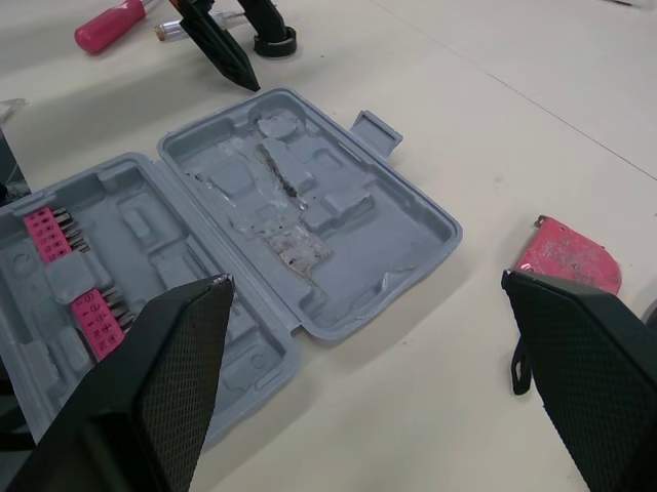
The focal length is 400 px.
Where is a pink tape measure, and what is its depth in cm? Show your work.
Position in the image: (570, 256)
Edges: (530, 242), (618, 265)
Apparent span = √((618 − 530)² + (265 − 242)²) = 91 px
Physical span ≈ 5.4 cm
Depth = focal length × physical span ÷ apparent span = 400 × 5.4 ÷ 91 = 23.7 cm
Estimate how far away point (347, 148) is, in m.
0.30
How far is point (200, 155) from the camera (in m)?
0.30
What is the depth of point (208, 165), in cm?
29.9
